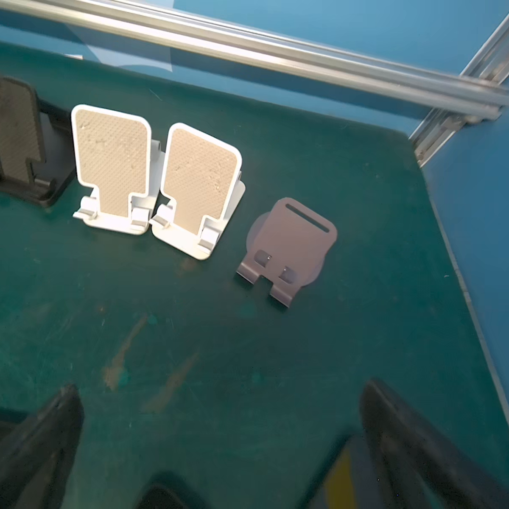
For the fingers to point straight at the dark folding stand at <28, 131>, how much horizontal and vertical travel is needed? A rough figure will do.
Left 17 cm; up 6 cm
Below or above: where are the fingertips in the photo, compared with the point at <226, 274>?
Below
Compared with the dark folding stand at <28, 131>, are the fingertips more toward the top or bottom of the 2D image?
Bottom
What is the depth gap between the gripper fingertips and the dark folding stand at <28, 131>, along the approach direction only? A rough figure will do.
21 cm
